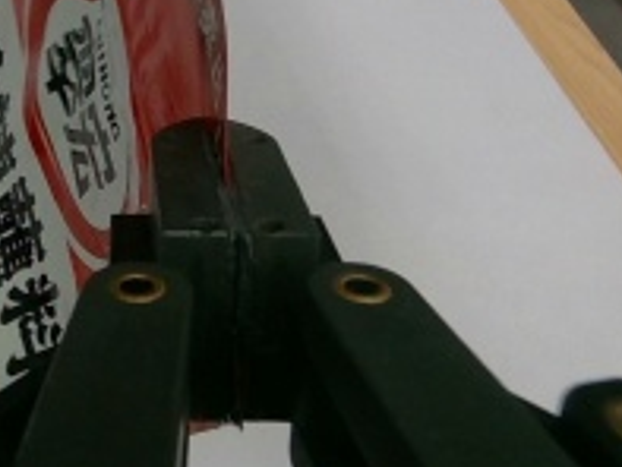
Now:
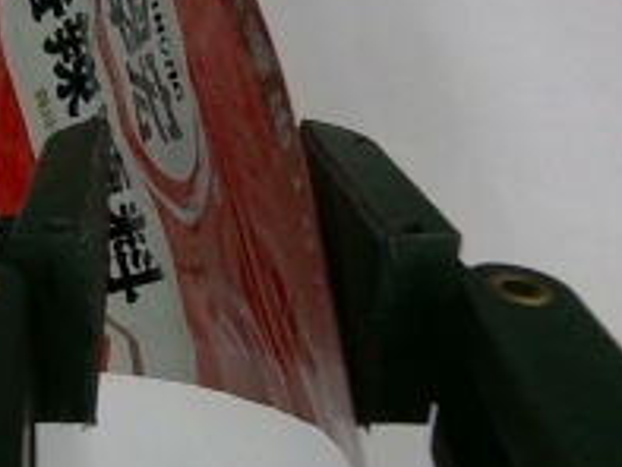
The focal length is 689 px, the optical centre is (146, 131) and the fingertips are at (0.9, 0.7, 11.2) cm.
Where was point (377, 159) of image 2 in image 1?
[269, 158]
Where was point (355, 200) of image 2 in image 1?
[230, 201]
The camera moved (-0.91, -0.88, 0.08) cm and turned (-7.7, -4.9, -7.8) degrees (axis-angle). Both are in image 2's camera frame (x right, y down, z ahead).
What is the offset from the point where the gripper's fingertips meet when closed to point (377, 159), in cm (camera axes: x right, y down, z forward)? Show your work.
Same point in image 1: (269, 158)
Lens distortion: small
Corrected for the turn = (269, 158) rotated by (7.7, 4.9, 7.8) degrees = (333, 86)
Parallax in y = 86 − 159 = -73 px
Pixels from centre = 86 − 131 = -45 px
Depth = (focal length × move down − pixels from centre × move ahead) ÷ parallax = (689 × (-0.88) − (-45) × 0.08) ÷ (-73) = (-606.32 − (-3.6)) ÷ (-73) = -602.72 ÷ (-73) = 8.3 cm
Right of the camera = (x − centre x) × depth ÷ focal length = (377 − 146) × 8.3 ÷ 689 = 2.8 cm
Down from the camera = (y − centre y) × depth ÷ focal length = (159 − 131) × 8.3 ÷ 689 = 0.3 cm
Offset = (right, down, depth) − fingertips = (2.8, 0.3, 8.3) − (0.9, 0.7, 11.2) = (1.9, -0.4, -2.9) cm
Between the fingers? maybe
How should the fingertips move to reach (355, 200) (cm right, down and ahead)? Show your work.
Same point in image 1: (230, 201)
Lens distortion: small
Corrected for the turn = (230, 201) rotated by (7.7, 4.9, 7.8) degrees = (286, 124)
Parallax in y = 124 − 200 = -76 px
Pixels from centre = 124 − 131 = -7 px
Depth = (focal length × move down − pixels from centre × move ahead) ÷ parallax = (689 × (-0.88) − (-7) × 0.08) ÷ (-76) = (-606.32 − (-0.56)) ÷ (-76) = -605.76 ÷ (-76) = 8.0 cm
Right of the camera = (x − centre x) × depth ÷ focal length = (355 − 146) × 8.0 ÷ 689 = 2.4 cm
Down from the camera = (y − centre y) × depth ÷ focal length = (200 − 131) × 8.0 ÷ 689 = 0.8 cm
Offset = (right, down, depth) − fingertips = (2.4, 0.8, 8.0) − (0.9, 0.7, 11.2) = (1.5, 0.1, -3.2) cm
Between the fingers? maybe
